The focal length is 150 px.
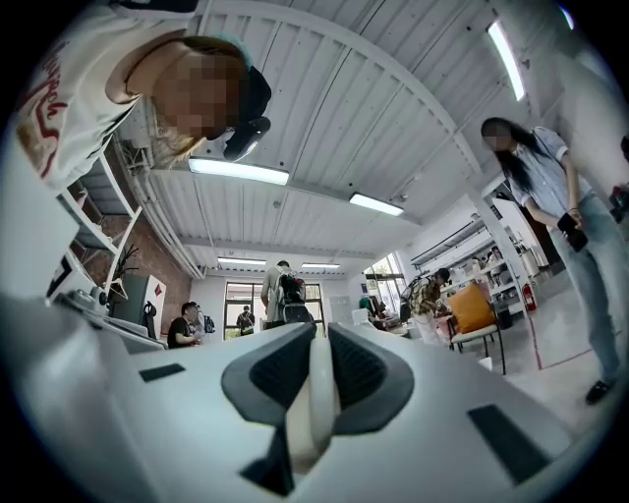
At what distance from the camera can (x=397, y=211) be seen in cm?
258.1

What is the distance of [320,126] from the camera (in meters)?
1.50

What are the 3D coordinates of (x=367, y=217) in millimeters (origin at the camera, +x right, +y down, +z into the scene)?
(1051, -767, 3229)

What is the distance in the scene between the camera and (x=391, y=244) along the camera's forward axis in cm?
438.3

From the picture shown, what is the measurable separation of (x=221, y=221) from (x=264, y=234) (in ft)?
3.17

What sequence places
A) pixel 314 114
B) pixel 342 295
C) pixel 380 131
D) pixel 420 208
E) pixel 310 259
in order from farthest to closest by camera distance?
pixel 342 295
pixel 310 259
pixel 420 208
pixel 380 131
pixel 314 114

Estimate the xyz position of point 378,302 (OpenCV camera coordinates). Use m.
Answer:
(2.414, 2.099, 5.749)

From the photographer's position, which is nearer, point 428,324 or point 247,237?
point 428,324

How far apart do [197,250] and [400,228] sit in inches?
219.53

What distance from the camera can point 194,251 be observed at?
334.9cm

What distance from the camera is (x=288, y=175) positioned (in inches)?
66.02

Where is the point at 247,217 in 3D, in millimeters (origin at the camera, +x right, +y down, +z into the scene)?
(-1437, -665, 2700)

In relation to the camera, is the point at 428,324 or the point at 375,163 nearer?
the point at 428,324

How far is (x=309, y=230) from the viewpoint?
3367mm

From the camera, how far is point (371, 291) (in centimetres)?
586.1

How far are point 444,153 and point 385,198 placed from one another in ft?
4.58

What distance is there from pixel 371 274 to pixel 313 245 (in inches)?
139.89

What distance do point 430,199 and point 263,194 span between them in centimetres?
354.0

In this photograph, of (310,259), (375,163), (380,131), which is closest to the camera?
(380,131)

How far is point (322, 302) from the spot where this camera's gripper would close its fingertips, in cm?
548.0

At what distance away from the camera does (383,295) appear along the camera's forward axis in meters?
5.89

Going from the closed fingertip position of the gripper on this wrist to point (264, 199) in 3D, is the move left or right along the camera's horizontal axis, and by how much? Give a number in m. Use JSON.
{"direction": "left", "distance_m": 0.957}

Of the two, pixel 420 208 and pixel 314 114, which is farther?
pixel 420 208

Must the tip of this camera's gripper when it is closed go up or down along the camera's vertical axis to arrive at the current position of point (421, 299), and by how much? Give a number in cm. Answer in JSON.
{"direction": "down", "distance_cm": 60.9}

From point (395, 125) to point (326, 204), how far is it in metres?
1.72

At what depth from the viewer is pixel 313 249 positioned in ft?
13.53

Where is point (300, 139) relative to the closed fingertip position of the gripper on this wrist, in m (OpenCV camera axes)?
(-0.251, -1.486, 1.510)
